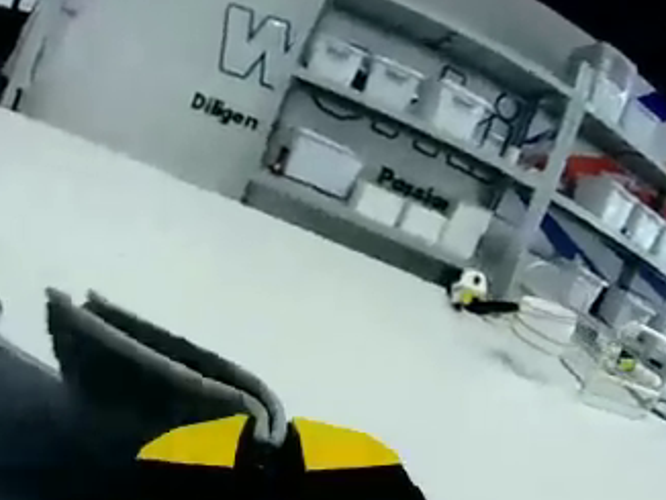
For this photo, is the spot at (397, 45) or the spot at (5, 239) closer to the camera?
=> The spot at (5, 239).
Estimate depth: the spot at (376, 84). I need it in m. Roughly is fine.
=> About 2.2 m.
hey which is further back, the spot at (242, 254) or the spot at (617, 298)
=> The spot at (617, 298).
